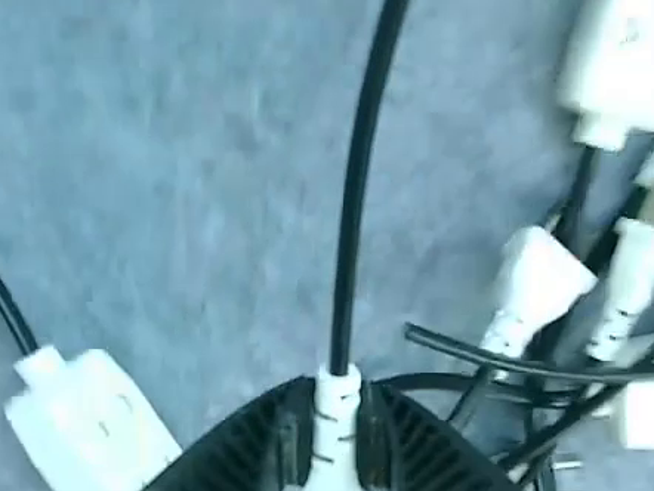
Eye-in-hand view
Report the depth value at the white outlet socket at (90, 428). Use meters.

0.179

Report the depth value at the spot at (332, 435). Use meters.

0.121

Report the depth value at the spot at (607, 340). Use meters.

0.174

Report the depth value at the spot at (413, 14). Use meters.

0.161

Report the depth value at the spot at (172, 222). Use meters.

0.182

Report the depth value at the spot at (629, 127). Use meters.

0.163

